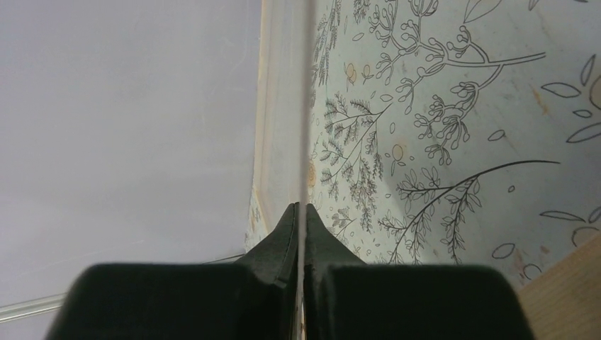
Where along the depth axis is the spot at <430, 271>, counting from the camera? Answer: ~3.3 cm
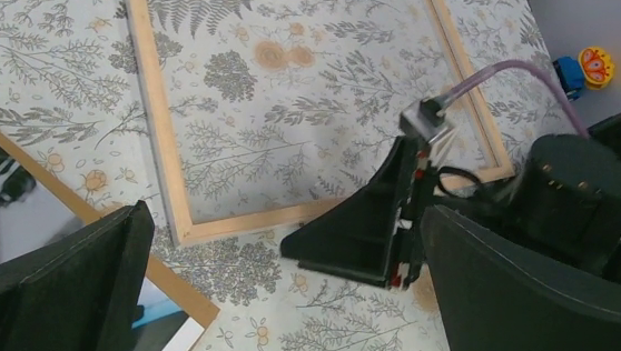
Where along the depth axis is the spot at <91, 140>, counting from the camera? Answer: ~42.5 cm
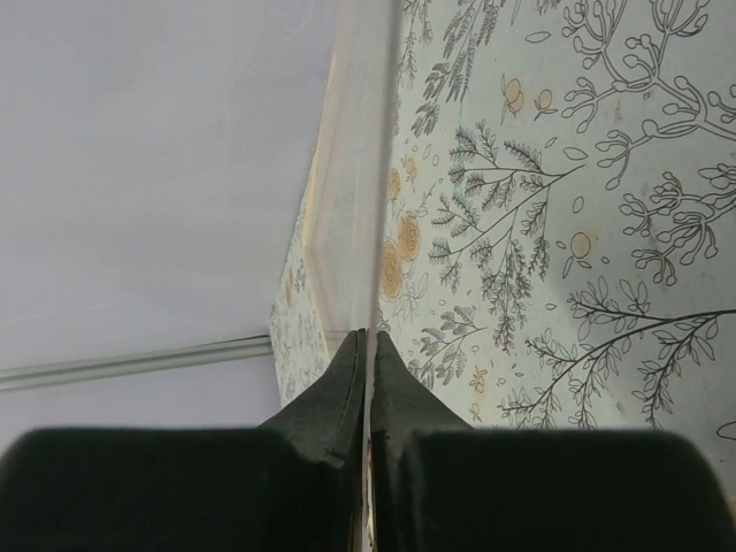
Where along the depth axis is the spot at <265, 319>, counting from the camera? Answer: ~87.4 cm
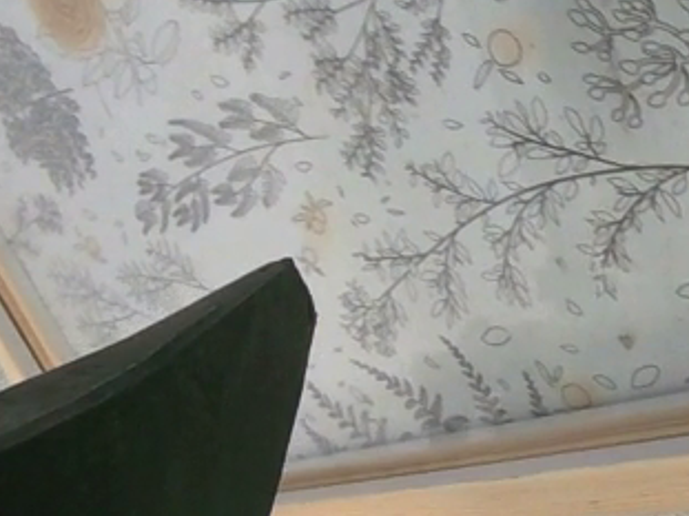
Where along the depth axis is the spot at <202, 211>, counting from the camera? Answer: ~33.0 cm
